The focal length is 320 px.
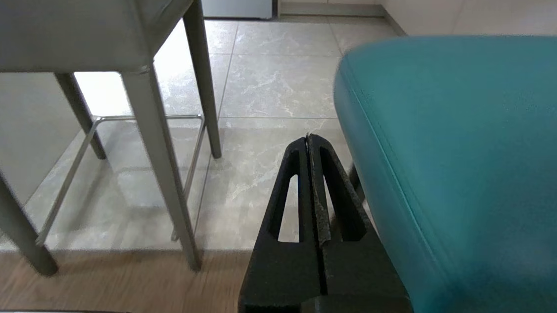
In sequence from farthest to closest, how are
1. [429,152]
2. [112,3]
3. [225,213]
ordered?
[225,213] > [112,3] > [429,152]

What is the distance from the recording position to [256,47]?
187.0 centimetres

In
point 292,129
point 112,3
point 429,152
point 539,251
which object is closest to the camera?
point 539,251

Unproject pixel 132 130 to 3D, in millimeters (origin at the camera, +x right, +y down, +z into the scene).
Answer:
(-566, -99, 1240)

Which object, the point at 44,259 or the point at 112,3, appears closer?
the point at 112,3

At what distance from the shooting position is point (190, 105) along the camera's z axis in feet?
4.65

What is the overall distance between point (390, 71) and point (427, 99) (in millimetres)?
57

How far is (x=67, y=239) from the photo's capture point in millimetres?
873

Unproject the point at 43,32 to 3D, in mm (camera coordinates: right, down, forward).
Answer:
(-301, -159, 409)

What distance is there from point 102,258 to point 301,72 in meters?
1.22

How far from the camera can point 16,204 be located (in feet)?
2.16

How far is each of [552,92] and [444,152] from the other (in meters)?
0.14

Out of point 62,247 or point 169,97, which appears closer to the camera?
point 62,247

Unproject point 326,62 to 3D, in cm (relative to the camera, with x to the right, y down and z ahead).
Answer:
(26.5, -51.3, 174.0)

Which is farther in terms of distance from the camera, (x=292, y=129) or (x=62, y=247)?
(x=292, y=129)

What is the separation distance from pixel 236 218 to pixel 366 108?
2.415ft

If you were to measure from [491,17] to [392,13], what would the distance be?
3.278ft

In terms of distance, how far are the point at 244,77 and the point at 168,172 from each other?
43.10 inches

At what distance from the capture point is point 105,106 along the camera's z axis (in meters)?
1.38

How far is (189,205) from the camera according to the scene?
98.1 centimetres

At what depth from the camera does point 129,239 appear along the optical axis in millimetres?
882

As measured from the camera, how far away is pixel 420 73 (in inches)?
11.44

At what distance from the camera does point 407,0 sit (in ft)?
5.85
